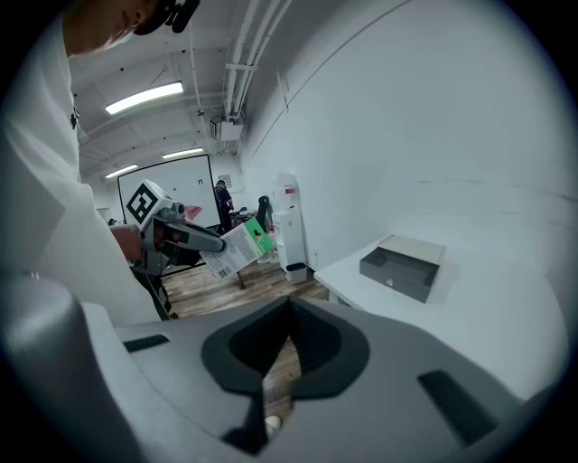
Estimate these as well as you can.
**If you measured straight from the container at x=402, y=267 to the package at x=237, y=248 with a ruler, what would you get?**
about 0.53 m

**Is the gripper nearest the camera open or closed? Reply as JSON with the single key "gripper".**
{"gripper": "open"}

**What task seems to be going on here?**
Someone seems to be using hand-held grippers to handle a white and green package, perhaps to put it in the open box on the table.

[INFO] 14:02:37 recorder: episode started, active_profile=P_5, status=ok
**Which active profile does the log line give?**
The log line gives the active profile as P_5.

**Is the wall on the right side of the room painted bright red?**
No, the wall on the right is a plain pale colour.

